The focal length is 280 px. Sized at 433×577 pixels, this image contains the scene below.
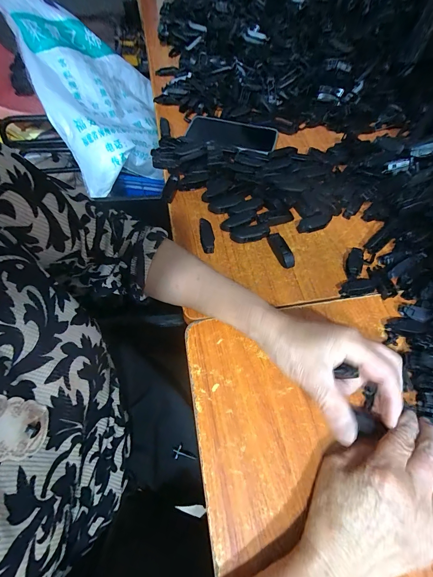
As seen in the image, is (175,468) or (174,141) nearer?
(175,468)

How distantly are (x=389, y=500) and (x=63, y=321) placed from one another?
307 mm

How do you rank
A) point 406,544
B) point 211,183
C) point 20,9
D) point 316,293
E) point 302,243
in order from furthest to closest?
point 20,9 → point 211,183 → point 302,243 → point 316,293 → point 406,544

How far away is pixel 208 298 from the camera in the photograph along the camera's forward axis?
31.0 cm

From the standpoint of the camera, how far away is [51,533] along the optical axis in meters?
0.206

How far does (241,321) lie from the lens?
29.6cm

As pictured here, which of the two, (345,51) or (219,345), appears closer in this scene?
(219,345)

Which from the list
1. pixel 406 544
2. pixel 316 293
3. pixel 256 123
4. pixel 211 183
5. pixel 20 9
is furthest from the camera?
pixel 20 9

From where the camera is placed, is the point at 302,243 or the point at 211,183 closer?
the point at 302,243

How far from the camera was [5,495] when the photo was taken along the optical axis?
186 millimetres

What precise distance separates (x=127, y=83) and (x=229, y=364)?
1081 mm

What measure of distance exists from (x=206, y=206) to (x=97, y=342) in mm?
259

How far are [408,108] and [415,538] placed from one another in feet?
2.358

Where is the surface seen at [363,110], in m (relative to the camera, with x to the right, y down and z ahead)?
(0.288, -0.347, 0.550)

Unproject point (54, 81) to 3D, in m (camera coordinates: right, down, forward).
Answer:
(-0.481, -0.615, 0.837)

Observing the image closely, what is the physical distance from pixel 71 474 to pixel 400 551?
10.52 inches

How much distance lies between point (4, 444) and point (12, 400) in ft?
0.092

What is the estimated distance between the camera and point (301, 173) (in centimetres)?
47.0

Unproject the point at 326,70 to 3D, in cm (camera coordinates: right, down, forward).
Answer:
(22.3, -44.3, 57.1)

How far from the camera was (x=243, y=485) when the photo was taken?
0.271 m

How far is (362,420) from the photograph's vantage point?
0.951 ft

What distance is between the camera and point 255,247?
40.7 cm

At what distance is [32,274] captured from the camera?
0.236m
